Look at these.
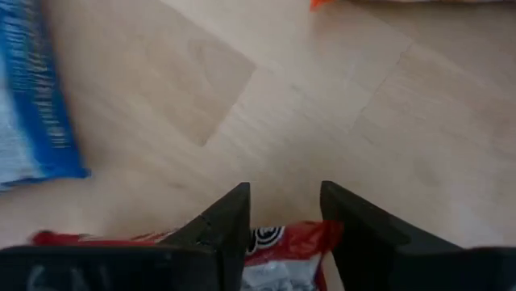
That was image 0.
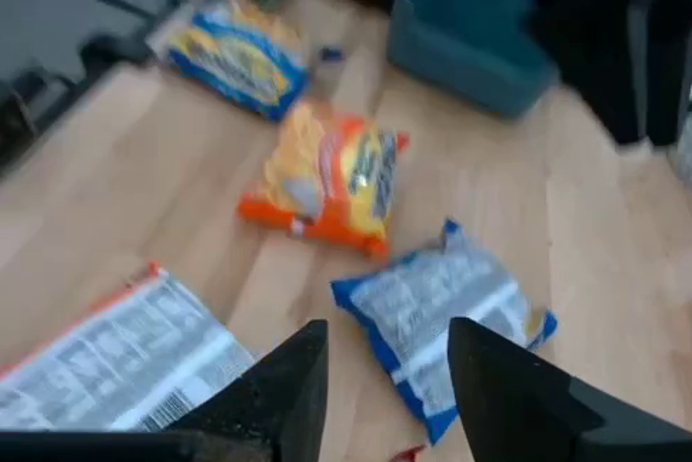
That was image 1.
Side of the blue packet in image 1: left.
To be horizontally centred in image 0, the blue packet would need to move right.
